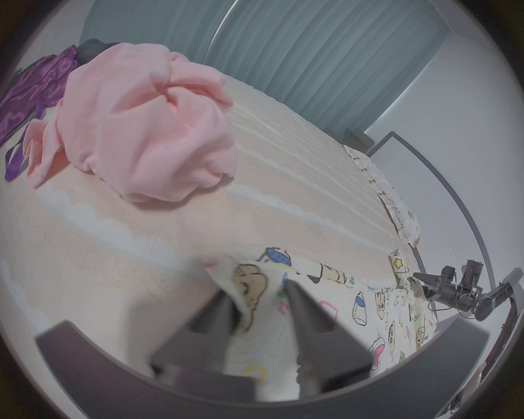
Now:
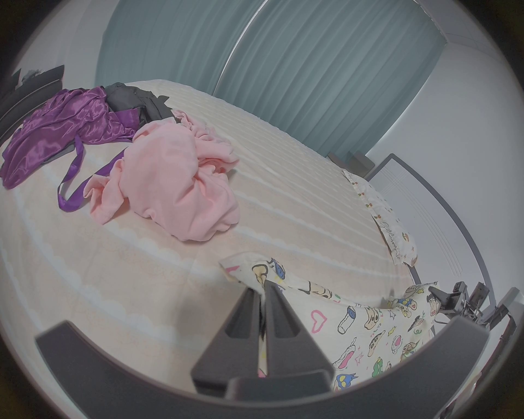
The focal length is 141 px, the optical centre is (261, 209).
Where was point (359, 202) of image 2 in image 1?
[363, 177]
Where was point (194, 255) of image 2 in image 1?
[156, 230]
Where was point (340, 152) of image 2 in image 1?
[337, 129]
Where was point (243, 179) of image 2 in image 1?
[238, 132]
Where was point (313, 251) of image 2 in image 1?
[335, 223]
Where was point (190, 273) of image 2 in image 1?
[147, 264]
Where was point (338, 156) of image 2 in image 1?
[335, 132]
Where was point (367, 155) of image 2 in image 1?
[366, 132]
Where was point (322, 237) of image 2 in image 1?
[340, 207]
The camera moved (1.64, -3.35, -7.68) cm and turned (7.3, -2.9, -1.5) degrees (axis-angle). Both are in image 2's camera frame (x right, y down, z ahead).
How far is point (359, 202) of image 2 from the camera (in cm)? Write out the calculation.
Match in image 1: (363, 177)
Lens distortion: too large to triangulate
Estimated depth ≈ 70.0 cm
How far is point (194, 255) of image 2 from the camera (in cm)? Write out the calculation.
Match in image 1: (156, 230)
Lens distortion: too large to triangulate
Estimated depth ≈ 15.5 cm
